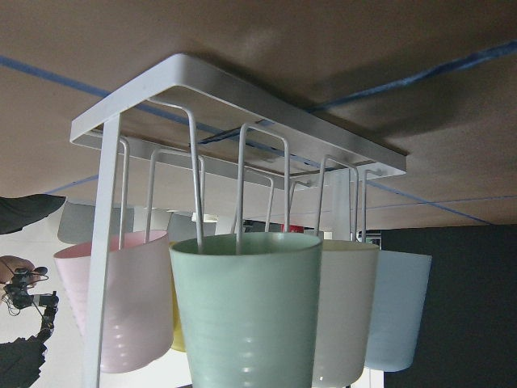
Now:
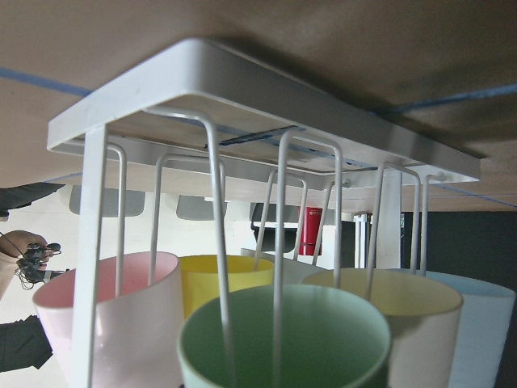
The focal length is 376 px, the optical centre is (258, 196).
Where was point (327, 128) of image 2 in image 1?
[270, 116]
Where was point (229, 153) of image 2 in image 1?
[208, 153]
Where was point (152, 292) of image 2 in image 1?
[147, 247]
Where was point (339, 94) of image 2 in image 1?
[278, 94]
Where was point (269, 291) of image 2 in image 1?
[232, 236]
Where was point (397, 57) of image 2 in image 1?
[304, 66]
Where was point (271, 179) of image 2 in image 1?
[245, 177]
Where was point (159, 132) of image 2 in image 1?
[154, 130]
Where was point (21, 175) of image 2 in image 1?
[28, 183]
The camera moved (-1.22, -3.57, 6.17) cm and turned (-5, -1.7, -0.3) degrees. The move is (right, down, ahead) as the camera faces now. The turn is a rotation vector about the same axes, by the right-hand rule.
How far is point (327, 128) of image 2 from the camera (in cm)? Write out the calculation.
Same point in image 1: (270, 116)
Lens distortion: small
Without the rotation = (270, 116) rotated by (5, 1.7, 0.3) degrees = (282, 81)
Shift in y = 81 - 128 = -47 px
Pixels from centre = 81 - 196 = -115 px
Depth = (focal length · move down - pixels from centre · move ahead) / shift = (376 · (-3.57) - (-115) · 6.17) / (-47) = (-1342.32 - (-709.55)) / (-47) = -632.77 / (-47) = 13.5 cm
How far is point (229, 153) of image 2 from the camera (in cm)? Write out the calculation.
Same point in image 1: (208, 153)
Lens distortion: small
Without the rotation = (208, 153) rotated by (5, 1.7, 0.3) degrees = (219, 119)
Shift in y = 119 - 153 = -34 px
Pixels from centre = 119 - 196 = -77 px
Depth = (focal length · move down - pixels from centre · move ahead) / shift = (376 · (-3.57) - (-77) · 6.17) / (-34) = (-1342.32 - (-475.09)) / (-34) = -867.23 / (-34) = 25.5 cm
